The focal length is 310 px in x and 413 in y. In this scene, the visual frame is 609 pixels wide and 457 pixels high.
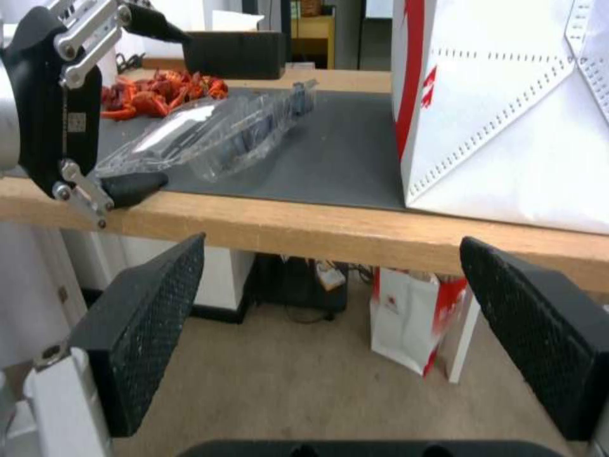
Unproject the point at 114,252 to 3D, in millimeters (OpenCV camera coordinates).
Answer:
(-778, 57, 1261)

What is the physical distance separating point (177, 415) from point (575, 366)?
1.15m

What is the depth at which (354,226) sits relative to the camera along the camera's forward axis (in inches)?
10.36

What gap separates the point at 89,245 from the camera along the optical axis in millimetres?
1245

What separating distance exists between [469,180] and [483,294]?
0.17 meters

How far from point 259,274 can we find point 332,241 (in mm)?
1168

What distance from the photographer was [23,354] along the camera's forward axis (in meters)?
1.13

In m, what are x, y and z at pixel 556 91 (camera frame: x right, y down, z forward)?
(0.182, -0.078, 0.222)

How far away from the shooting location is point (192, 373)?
1.13 metres

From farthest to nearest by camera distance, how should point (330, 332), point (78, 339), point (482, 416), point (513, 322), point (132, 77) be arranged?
point (330, 332)
point (482, 416)
point (132, 77)
point (513, 322)
point (78, 339)

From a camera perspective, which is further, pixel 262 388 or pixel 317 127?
pixel 262 388

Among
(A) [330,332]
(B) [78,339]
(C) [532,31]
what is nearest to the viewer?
(B) [78,339]

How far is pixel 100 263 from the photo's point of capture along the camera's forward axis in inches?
49.95

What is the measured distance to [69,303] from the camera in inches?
46.45

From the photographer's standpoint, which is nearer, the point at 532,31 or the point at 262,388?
the point at 532,31

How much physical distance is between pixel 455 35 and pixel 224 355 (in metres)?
1.14

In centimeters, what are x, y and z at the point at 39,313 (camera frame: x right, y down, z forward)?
(-95.5, 21.3, 110.9)

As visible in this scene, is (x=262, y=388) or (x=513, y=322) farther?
(x=262, y=388)

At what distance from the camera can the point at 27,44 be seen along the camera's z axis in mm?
181

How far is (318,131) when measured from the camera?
44.0cm

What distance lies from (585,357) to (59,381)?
112 mm

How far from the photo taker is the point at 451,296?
100.4 centimetres

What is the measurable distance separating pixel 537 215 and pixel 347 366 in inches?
38.33
